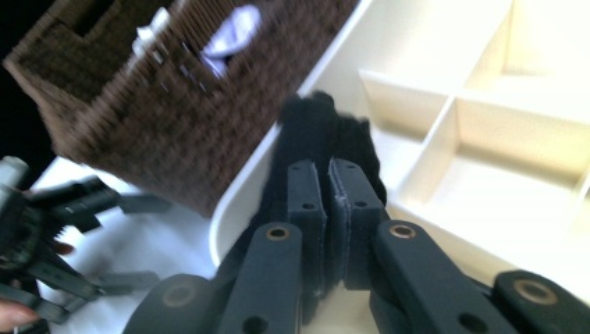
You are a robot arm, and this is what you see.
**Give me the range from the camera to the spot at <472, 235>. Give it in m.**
0.157 meters

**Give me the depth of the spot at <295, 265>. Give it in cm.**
6.1 centimeters

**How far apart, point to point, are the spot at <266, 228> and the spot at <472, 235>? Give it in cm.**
13.2 centimeters

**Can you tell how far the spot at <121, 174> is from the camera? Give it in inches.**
7.2 inches

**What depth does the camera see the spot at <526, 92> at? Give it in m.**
0.174 meters

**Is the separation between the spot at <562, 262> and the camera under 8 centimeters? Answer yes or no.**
no

